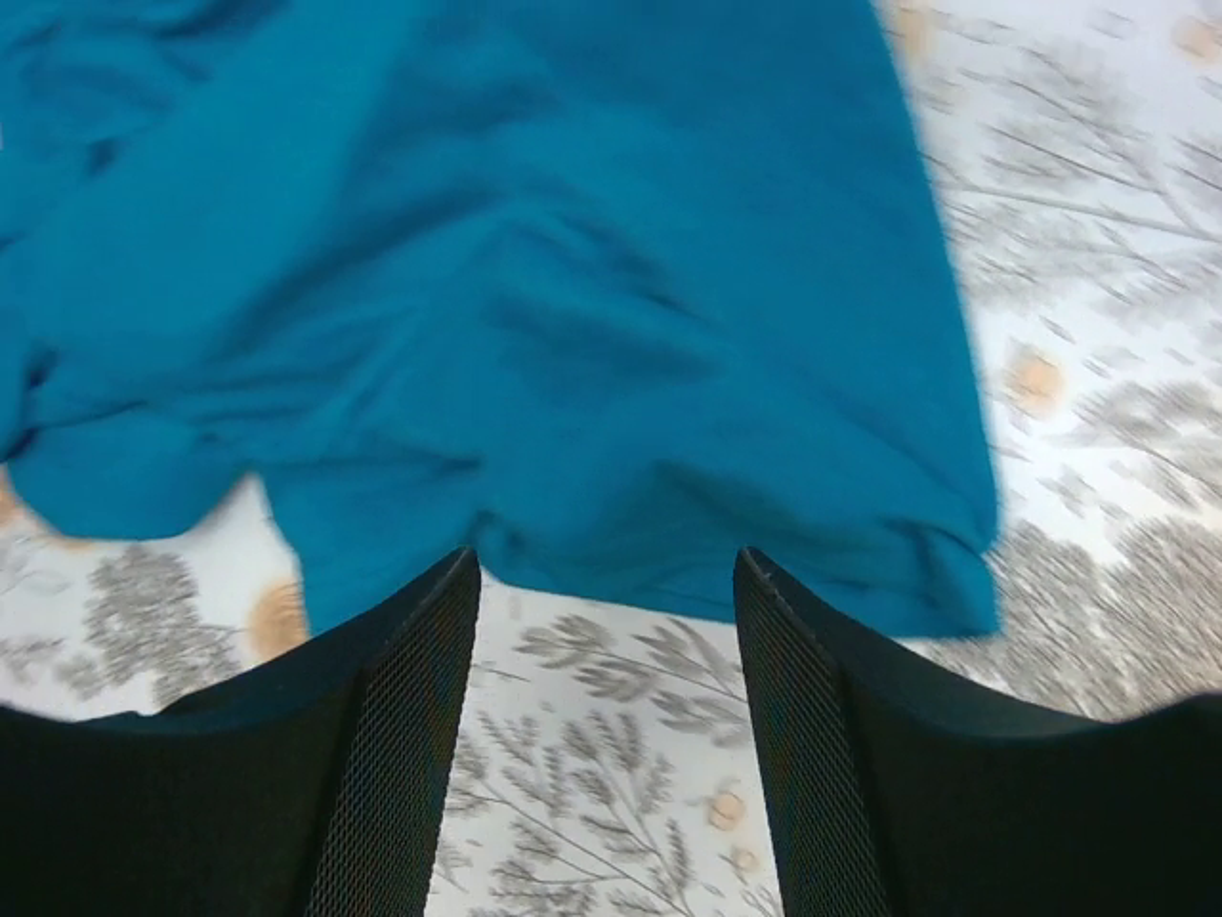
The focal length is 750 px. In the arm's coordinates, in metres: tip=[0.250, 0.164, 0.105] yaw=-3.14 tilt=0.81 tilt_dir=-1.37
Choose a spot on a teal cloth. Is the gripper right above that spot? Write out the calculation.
Teal cloth: at (566, 287)
Spot straight below the gripper: (658, 509)
Error right in the image ≈ -0.026 m
Error up in the image ≈ 0.065 m
Image right, in the arm's axes = (cos(yaw), sin(yaw)) = (cos(-3.14), sin(-3.14)) = (-1.000, -0.002)
Image up, in the arm's axes = (-sin(yaw), cos(yaw)) = (0.002, -1.000)
Move = error right × image right + error up × image up = -0.026 × (-1.000, -0.002) + 0.065 × (0.002, -1.000) = (0.026, -0.065) m
Target = tip + move = (0.250, 0.164) + (0.026, -0.065) = (0.276, 0.099) m
Length of the move = √(0.026² + (-0.065)²) = 0.070 m
Lined up (within 0.02 m)? 0.070 ≥ 0.02, so no
